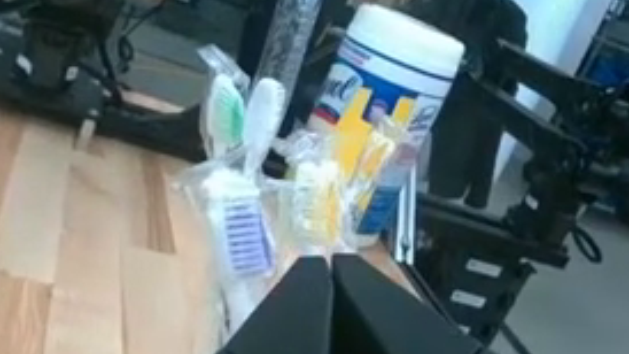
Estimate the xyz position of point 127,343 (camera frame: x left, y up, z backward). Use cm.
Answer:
(11.0, -9.7, -43.1)

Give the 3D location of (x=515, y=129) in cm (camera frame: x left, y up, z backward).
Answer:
(-24.5, 5.9, -93.1)

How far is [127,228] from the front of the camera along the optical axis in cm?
56.2

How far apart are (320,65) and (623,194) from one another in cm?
42.4

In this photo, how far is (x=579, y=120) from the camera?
2.995ft

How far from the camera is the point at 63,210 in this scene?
1.795 ft

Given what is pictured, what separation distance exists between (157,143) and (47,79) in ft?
0.407

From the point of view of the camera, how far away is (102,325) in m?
0.437

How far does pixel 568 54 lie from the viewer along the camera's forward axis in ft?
16.093

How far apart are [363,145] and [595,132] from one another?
1.208 feet

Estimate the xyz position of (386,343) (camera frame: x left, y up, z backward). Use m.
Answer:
(-0.007, -0.017, -0.078)

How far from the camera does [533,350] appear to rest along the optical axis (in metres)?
2.891

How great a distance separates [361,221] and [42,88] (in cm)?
32.9

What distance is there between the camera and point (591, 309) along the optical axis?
354.4cm

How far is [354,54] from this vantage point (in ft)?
2.190

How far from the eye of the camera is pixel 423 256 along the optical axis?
34.25 inches
